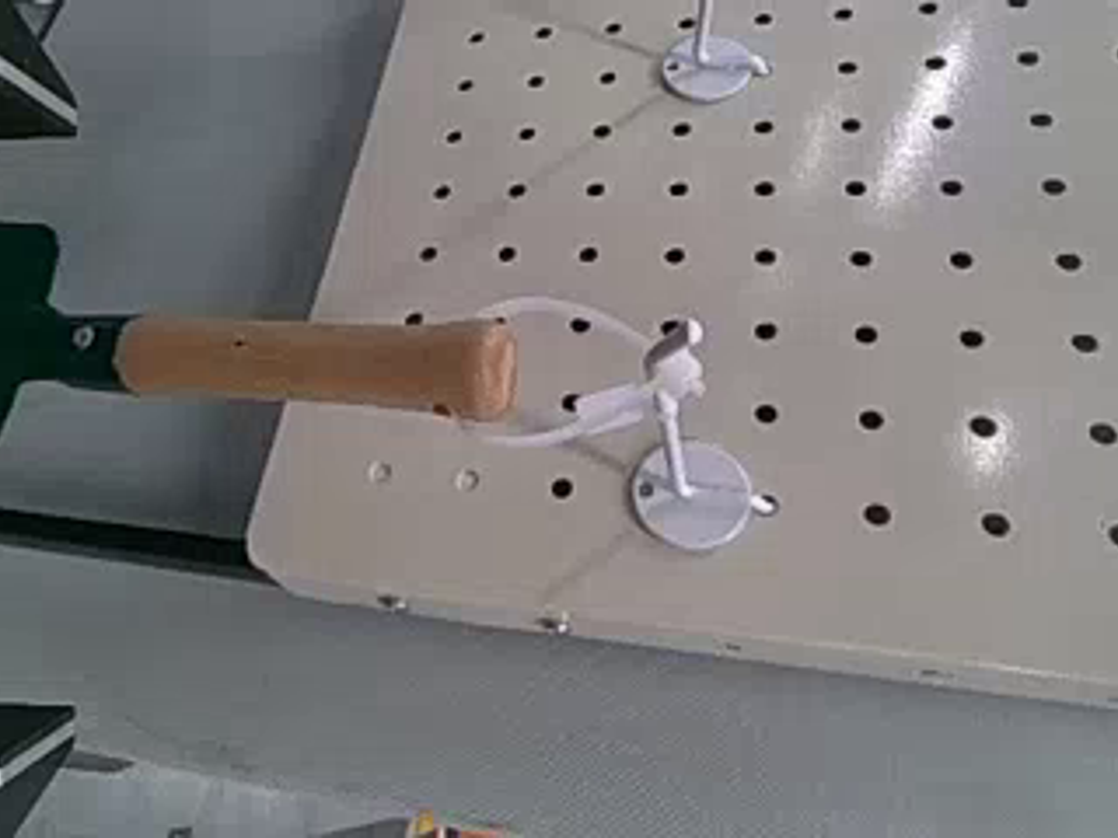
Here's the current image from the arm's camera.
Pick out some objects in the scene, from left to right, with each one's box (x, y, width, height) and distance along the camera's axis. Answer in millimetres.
- white metal hook: [465, 297, 311, 255], 214 mm
- white metal hook: [664, 0, 108, 101], 286 mm

